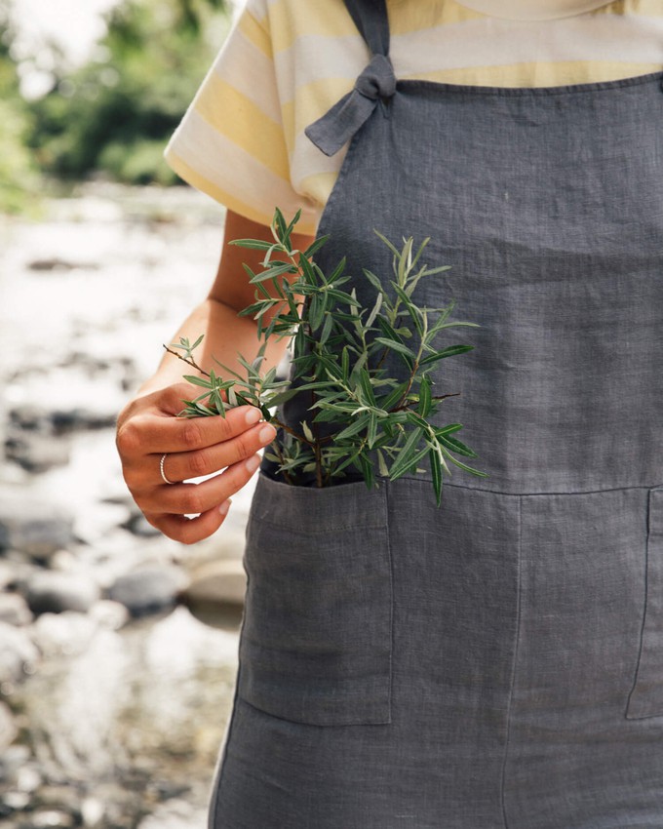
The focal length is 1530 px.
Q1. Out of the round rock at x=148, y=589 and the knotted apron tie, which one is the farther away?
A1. round rock

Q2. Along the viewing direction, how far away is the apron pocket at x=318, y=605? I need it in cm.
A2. 98.6

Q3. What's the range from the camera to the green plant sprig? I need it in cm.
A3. 89.8

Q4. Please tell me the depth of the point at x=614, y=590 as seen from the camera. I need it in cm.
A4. 97.3

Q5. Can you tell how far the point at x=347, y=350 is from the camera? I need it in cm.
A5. 93.2

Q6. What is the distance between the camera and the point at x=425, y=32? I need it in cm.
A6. 100.5

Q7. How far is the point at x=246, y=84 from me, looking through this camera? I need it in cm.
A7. 104.8

